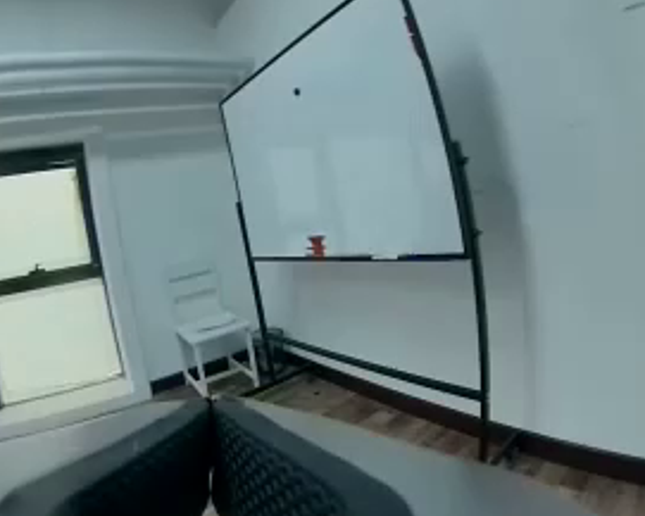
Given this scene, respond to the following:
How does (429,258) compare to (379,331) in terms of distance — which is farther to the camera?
(379,331)

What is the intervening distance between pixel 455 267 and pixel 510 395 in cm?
54.2

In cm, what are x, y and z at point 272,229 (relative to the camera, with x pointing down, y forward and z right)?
(-14.0, 178.8, -24.4)

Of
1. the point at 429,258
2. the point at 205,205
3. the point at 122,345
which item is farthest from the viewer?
the point at 205,205

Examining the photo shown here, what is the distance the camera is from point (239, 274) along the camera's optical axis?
2.573 m

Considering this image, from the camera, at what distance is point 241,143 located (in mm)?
1823

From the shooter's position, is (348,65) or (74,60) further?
(74,60)

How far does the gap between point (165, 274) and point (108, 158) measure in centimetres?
87.6

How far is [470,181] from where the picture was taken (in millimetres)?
1348

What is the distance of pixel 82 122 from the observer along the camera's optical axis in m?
1.852

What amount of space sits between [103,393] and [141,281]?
81.6 cm

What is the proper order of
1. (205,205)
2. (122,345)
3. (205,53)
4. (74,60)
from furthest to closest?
(205,205)
(122,345)
(205,53)
(74,60)

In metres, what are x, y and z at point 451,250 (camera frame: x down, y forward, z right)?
(-0.018, 1.119, 0.388)

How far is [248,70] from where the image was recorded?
7.122 feet

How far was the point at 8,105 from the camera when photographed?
153.0cm

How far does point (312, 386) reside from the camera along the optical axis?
218.5cm

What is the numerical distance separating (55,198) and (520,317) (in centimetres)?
267.3

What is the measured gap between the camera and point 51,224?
77.68 inches

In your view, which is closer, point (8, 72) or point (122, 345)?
point (8, 72)

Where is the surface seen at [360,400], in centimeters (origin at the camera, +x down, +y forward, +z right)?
(77.2, 198.2, 22.6)

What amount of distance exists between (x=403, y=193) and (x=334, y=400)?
130.2 centimetres

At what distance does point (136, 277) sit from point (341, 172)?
5.033 feet

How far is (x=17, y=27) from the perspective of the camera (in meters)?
1.444
